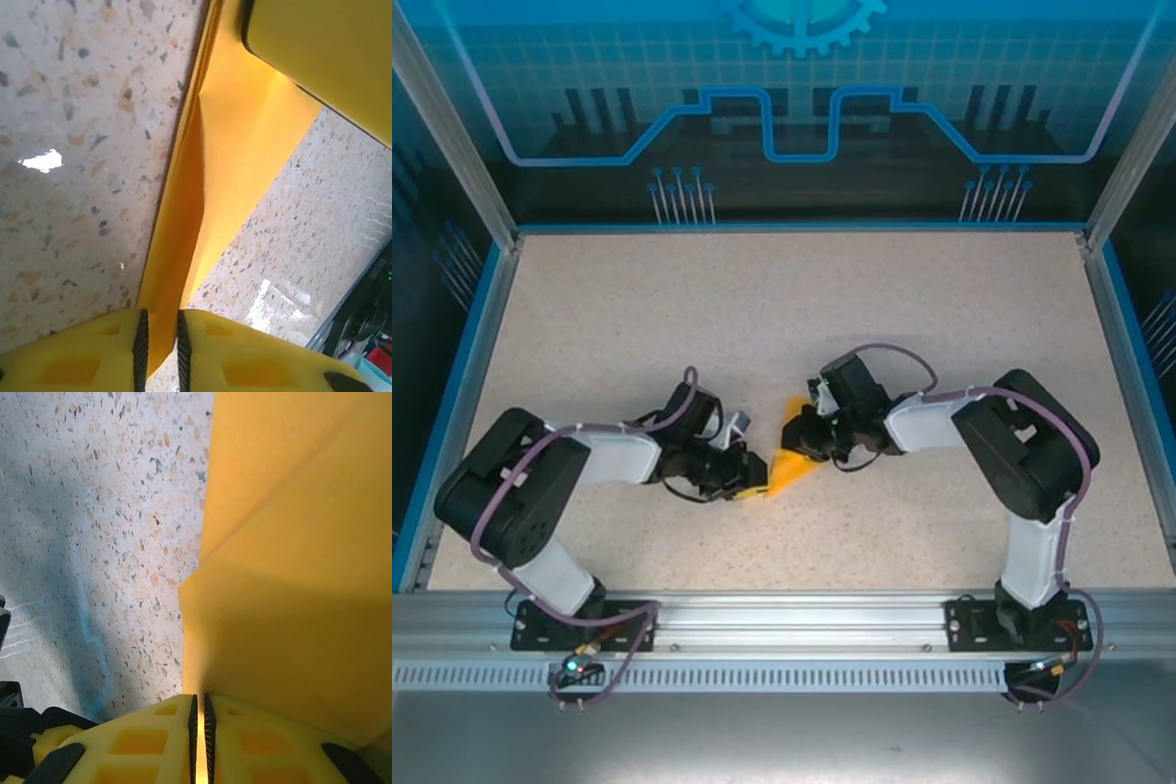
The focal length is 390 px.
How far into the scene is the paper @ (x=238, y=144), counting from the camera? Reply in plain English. The z-distance from the camera to the paper @ (x=238, y=144) is 10.0 cm.
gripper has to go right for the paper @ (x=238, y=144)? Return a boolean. true
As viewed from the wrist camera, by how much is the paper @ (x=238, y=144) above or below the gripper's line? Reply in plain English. For the arm to point straight at the paper @ (x=238, y=144), its up/down shift in the gripper's own frame is 3.6 cm up.
